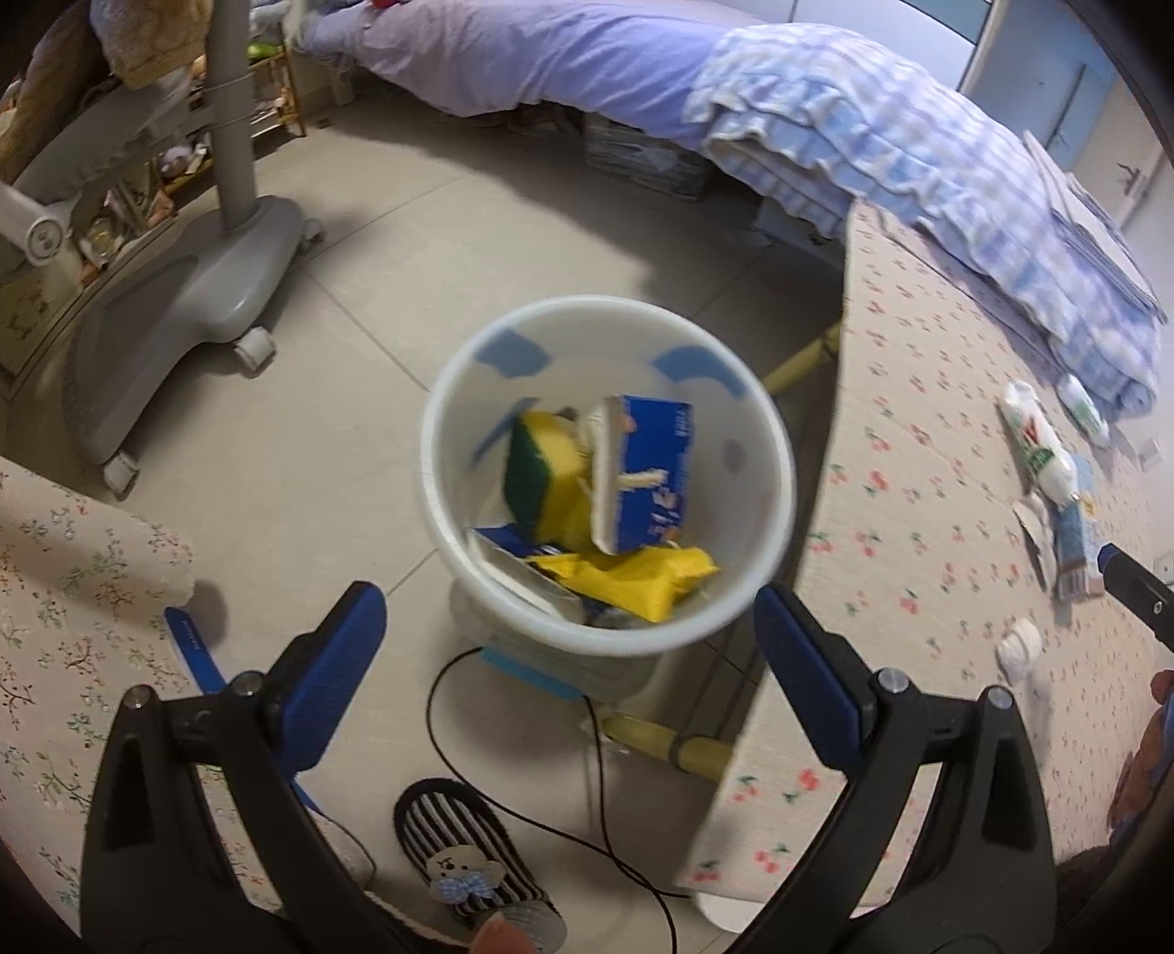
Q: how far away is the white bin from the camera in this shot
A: About 10.6 inches
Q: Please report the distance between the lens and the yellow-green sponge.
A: About 11.3 inches
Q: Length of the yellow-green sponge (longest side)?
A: About 3.7 inches
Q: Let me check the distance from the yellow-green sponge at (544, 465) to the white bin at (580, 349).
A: About 3.0 inches
